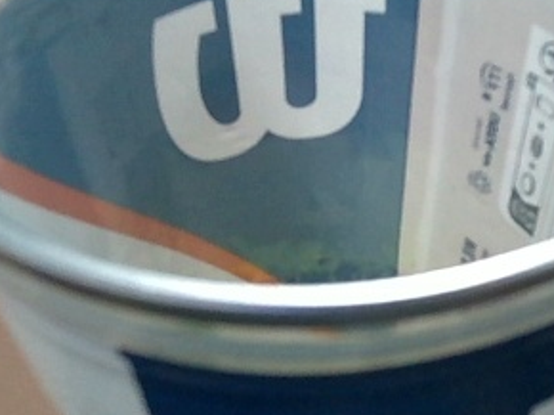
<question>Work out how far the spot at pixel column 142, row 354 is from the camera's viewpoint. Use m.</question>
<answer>0.064</answer>
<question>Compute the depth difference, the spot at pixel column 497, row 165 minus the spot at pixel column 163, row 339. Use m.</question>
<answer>0.065</answer>
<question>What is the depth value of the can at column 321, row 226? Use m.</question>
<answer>0.149</answer>
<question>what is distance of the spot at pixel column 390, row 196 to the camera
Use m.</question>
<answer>0.144</answer>
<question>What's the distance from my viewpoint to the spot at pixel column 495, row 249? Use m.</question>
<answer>0.132</answer>
